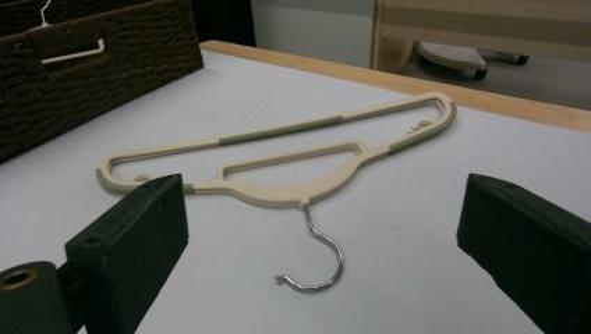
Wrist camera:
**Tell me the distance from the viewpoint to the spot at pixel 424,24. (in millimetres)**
1308 millimetres

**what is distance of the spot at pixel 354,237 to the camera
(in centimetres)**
24.3 centimetres

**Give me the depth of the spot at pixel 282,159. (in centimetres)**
32.1 centimetres

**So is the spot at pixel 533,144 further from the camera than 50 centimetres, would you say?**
No

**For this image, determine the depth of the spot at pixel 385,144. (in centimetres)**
31.8 centimetres

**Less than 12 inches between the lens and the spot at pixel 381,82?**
No

